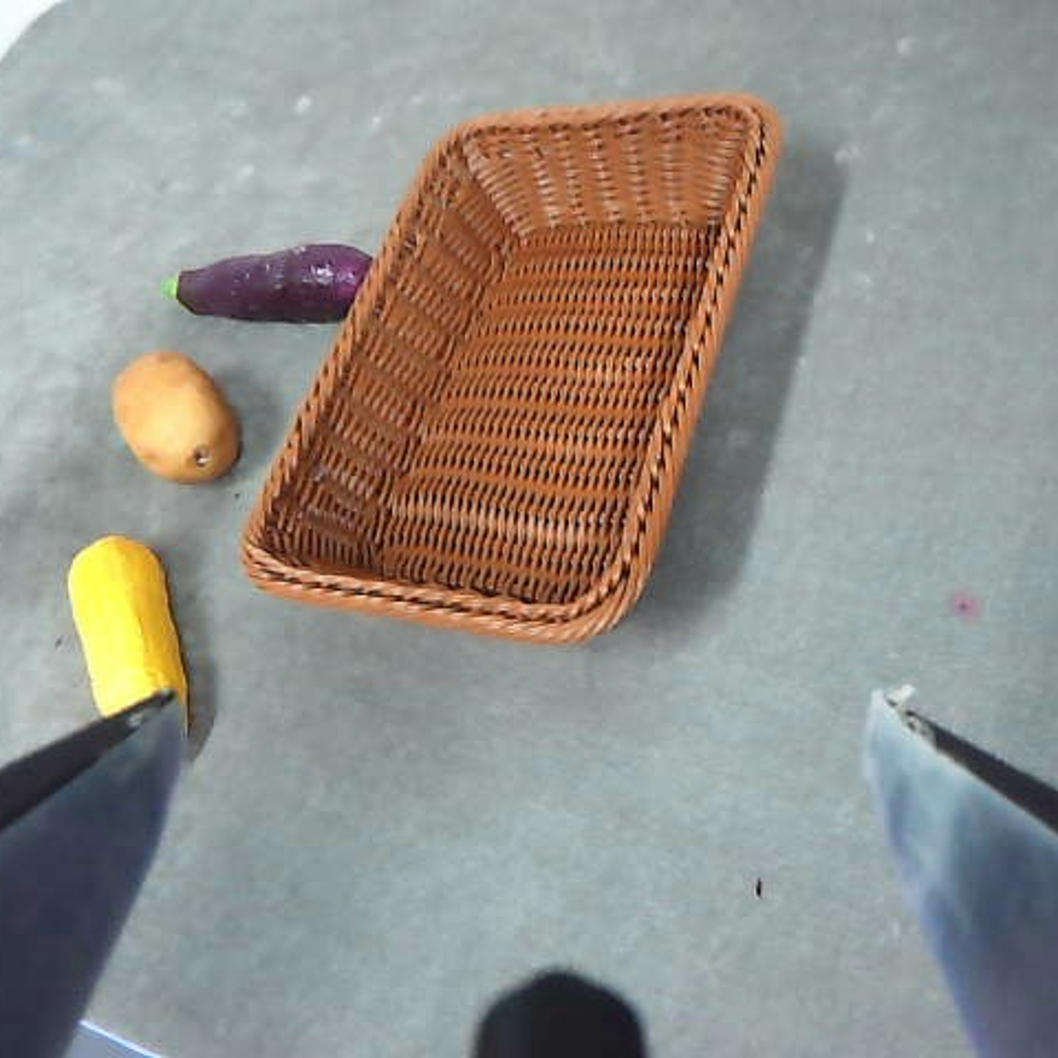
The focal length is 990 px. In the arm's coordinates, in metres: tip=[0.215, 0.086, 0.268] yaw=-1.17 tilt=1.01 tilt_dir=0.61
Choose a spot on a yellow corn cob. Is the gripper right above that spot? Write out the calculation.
Yellow corn cob: at (126, 624)
Going straight down, the gripper lands at: (786, 1020)
Error right in the picture ≈ -0.287 m
Error up in the picture ≈ 0.180 m
Picture right, in the arm's axes = (cos(yaw), sin(yaw)) = (cos(-1.17), sin(-1.17)) = (0.390, -0.921)
Picture up, in the arm's axes = (-sin(yaw), cos(yaw)) = (0.921, 0.390)
Move = error right · picture right + error up · picture up = -0.287 · (0.390, -0.921) + 0.180 · (0.921, 0.390) = (0.054, 0.335) m
Goal = tip + move = (0.215, 0.086) + (0.054, 0.335) = (0.269, 0.421) m
Length of the move = √(0.054² + 0.335²) = 0.339 m
Lined up (within 0.02 m)? 0.339 ≥ 0.02, so no
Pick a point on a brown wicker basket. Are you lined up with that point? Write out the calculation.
Brown wicker basket: at (525, 360)
Going straight down, the gripper lands at: (786, 1020)
Error right in the picture ≈ -0.089 m
Error up in the picture ≈ 0.307 m
Picture right, in the arm's axes = (cos(yaw), sin(yaw)) = (cos(-1.17), sin(-1.17)) = (0.390, -0.921)
Picture up, in the arm's axes = (-sin(yaw), cos(yaw)) = (0.921, 0.390)
Move = error right · picture right + error up · picture up = -0.089 · (0.390, -0.921) + 0.307 · (0.921, 0.390) = (0.248, 0.202) m
Goal = tip + move = (0.215, 0.086) + (0.248, 0.202) = (0.463, 0.288) m
Length of the move = √(0.248² + 0.202²) = 0.320 m
Lined up (within 0.02 m)? 0.320 ≥ 0.02, so no
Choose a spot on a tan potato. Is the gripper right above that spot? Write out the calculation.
Tan potato: at (175, 417)
Going straight down, the gripper lands at: (786, 1020)
Error right in the picture ≈ -0.271 m
Error up in the picture ≈ 0.290 m
Picture right, in the arm's axes = (cos(yaw), sin(yaw)) = (cos(-1.17), sin(-1.17)) = (0.390, -0.921)
Picture up, in the arm's axes = (-sin(yaw), cos(yaw)) = (0.921, 0.390)
Move = error right · picture right + error up · picture up = -0.271 · (0.390, -0.921) + 0.290 · (0.921, 0.390) = (0.161, 0.363) m
Goal = tip + move = (0.215, 0.086) + (0.161, 0.363) = (0.376, 0.449) m
Length of the move = √(0.161² + 0.363²) = 0.397 m
Lined up (within 0.02 m)? 0.397 ≥ 0.02, so no
